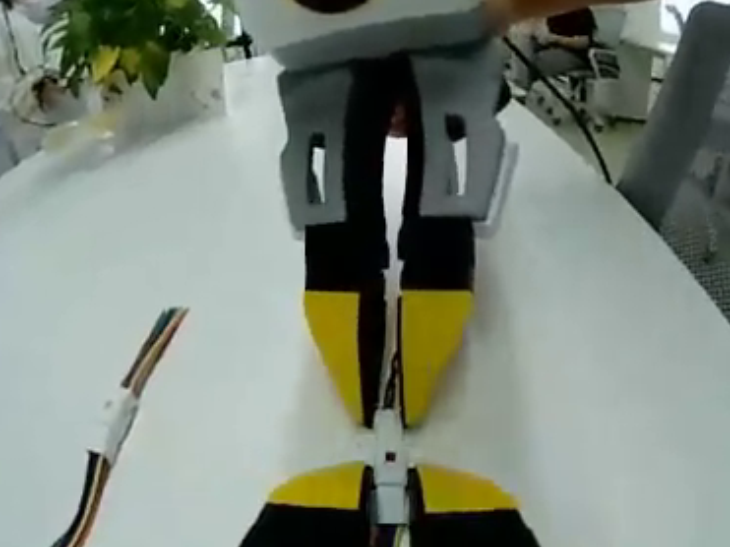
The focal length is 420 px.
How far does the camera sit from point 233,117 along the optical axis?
1.915ft

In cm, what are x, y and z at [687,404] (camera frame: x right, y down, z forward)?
(12.5, 5.2, 12.1)

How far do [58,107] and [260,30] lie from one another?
4.498 ft

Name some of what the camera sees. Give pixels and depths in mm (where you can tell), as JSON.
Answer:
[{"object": "white table", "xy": [6, 276]}, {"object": "white connector", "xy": [390, 459], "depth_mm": 123}, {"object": "spare cable", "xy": [109, 449]}]

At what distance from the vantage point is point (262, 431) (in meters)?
0.143

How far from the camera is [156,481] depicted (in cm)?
12.6

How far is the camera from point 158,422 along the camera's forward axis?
0.487 feet

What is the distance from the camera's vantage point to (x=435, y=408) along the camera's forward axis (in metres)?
0.144

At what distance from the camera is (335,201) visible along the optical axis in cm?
13.6

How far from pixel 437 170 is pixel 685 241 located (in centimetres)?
21.5

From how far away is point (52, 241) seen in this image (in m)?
0.322

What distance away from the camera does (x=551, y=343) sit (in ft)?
0.526

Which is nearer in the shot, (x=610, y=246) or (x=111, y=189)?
(x=610, y=246)

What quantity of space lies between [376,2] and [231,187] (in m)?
0.271

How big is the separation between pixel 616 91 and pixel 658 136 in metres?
3.262

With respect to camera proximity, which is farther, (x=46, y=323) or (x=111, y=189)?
(x=111, y=189)

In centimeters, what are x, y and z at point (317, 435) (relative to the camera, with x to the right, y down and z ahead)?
(-1.7, 5.7, 14.0)

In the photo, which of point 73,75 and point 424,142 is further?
point 73,75
